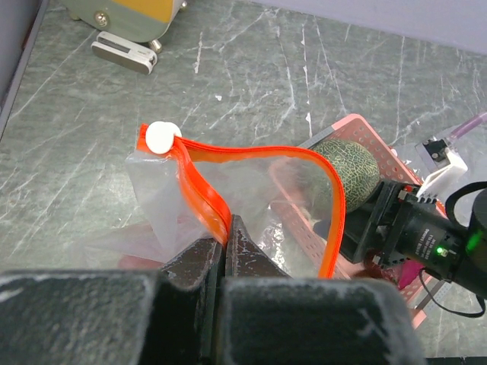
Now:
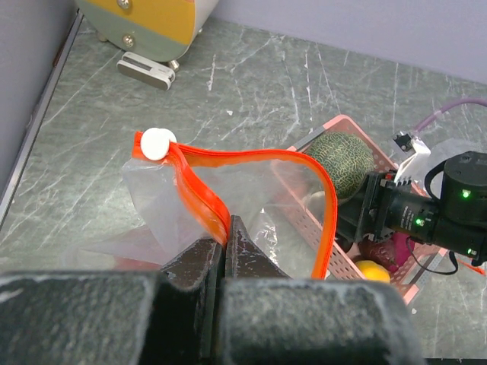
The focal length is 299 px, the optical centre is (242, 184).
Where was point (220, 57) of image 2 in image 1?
[207, 35]
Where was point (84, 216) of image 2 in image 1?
[60, 218]
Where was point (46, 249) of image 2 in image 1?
[18, 256]
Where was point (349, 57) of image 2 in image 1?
[351, 31]
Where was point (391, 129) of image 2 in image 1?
[396, 111]
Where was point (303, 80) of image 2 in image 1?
[300, 59]
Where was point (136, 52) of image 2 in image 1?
[112, 32]
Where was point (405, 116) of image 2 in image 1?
[411, 96]
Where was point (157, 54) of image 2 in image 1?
[136, 33]
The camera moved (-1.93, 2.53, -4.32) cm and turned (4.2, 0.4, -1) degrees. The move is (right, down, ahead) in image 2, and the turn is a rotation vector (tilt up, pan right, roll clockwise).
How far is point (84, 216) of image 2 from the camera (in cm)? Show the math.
Same point in image 1: (60, 218)
Lens distortion: small
With the camera's turn undone = (60, 218) rotated by (-4.2, -0.4, 1) degrees = (54, 237)
Shift in x = 54 - 84 = -30 px
Pixels from centre = 54 - 242 = -188 px
Depth = (focal length × move right - pixels from centre × move ahead) / shift = (299 × (-1.93) - (-188) × (-4.32)) / (-30) = (-577.07 - 812.16) / (-30) = -1389.23 / (-30) = 46.3 cm
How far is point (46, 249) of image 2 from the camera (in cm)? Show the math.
Same point in image 1: (18, 256)
Lens distortion: small
With the camera's turn undone = (18, 256) rotated by (-4.2, -0.4, 1) degrees = (9, 276)
Shift in x = 9 - 46 = -37 px
Pixels from centre = 9 - 242 = -233 px
Depth = (focal length × move right - pixels from centre × move ahead) / shift = (299 × (-1.93) - (-233) × (-4.32)) / (-37) = (-577.07 - 1006.56) / (-37) = -1583.63 / (-37) = 42.8 cm
